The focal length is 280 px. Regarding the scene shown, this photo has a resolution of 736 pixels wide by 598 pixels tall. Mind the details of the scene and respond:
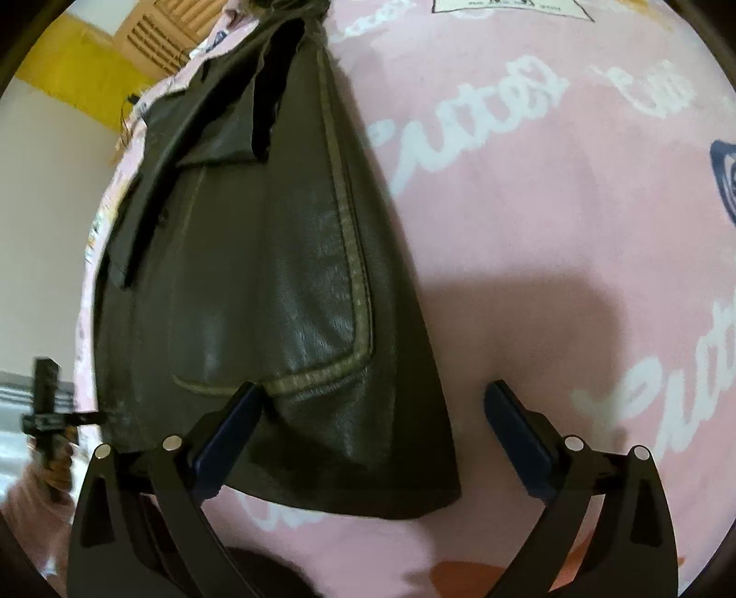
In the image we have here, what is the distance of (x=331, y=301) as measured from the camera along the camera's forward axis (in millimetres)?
111

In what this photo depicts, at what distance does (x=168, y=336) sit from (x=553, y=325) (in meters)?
0.25

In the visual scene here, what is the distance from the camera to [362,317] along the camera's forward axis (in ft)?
0.35

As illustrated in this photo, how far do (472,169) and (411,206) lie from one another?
1.38 inches

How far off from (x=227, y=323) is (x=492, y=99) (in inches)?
8.00

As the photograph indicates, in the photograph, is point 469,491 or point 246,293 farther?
point 246,293

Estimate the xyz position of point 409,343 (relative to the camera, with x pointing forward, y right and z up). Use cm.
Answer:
(11.0, 1.5, -1.5)

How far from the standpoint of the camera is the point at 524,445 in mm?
73

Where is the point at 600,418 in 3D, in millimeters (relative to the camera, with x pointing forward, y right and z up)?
(78, 91, -45)

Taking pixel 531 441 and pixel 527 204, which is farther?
pixel 527 204

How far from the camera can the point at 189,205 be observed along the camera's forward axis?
0.21 m

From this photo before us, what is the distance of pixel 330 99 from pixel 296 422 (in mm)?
177

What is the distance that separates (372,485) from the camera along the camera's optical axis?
3.86 inches

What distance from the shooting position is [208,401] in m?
0.15

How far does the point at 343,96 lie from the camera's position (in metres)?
0.17

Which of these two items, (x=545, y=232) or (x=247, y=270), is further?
(x=247, y=270)

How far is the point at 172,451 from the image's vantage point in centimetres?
6.0
